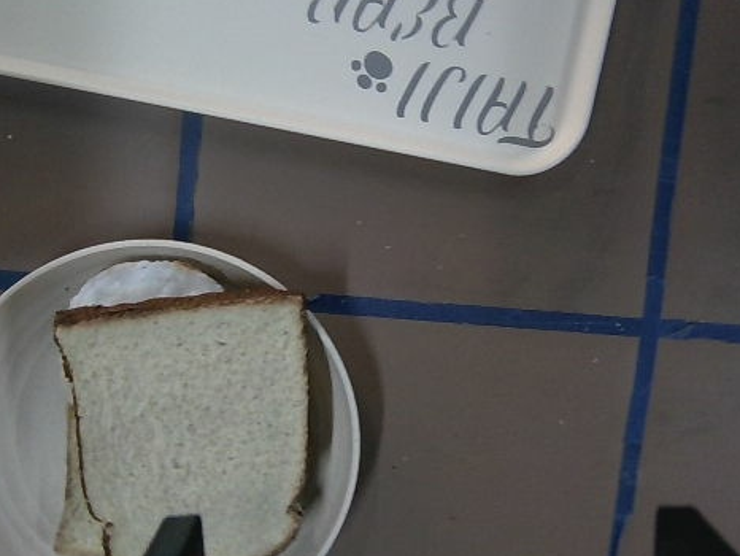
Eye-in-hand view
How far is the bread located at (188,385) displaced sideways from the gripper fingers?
Left by 95 millimetres.

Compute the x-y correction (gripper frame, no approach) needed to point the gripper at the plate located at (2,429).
Left by 195 millimetres, down by 49 millimetres.

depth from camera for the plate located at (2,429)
365 millimetres.

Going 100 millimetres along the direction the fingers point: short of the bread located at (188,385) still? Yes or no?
Yes.

